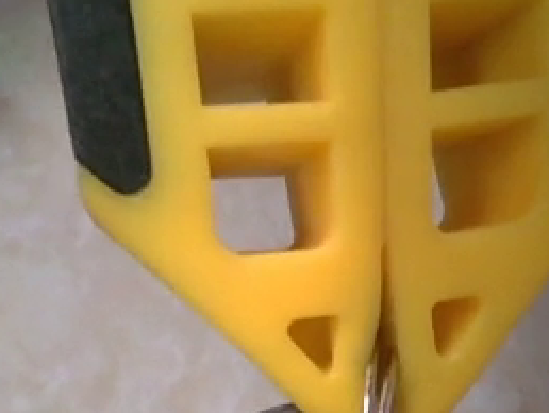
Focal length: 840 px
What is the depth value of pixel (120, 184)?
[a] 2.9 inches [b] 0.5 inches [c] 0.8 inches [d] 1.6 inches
[a]
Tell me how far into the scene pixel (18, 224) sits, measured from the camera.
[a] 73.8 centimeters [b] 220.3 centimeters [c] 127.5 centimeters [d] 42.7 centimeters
[d]
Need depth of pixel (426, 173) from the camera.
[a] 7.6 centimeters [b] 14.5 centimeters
[a]
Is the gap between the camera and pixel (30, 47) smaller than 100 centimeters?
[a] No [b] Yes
[b]
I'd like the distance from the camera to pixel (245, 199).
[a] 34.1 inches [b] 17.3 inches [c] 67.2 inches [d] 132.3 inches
[b]
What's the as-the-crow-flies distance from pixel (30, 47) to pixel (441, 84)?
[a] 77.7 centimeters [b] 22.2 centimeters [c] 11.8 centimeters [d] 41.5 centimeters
[d]
